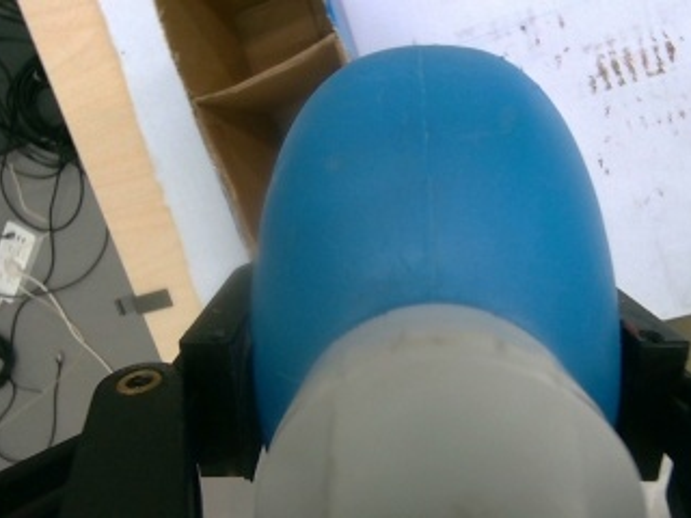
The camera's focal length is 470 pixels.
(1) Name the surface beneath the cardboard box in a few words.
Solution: A white-covered wooden tabletop
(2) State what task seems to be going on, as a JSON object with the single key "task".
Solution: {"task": "gripping a blue and white object above a work surface"}
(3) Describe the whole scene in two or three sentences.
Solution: A smooth, rounded object with a blue part and a whitish part fills the middle of the view, with black gripper parts on either side of it. Behind it are an open cardboard box with a divider and a white surface with brownish marks. On the left, a light wooden edge borders a grey floor with tangled cables and a white power strip.
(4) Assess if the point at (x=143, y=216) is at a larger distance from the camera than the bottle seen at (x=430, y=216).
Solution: yep
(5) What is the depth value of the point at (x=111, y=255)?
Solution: approximately 125.1 cm
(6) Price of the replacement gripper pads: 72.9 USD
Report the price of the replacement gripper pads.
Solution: The replacement gripper pads cost 72.9 USD.
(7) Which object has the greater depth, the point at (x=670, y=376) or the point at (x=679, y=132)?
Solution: the point at (x=679, y=132)
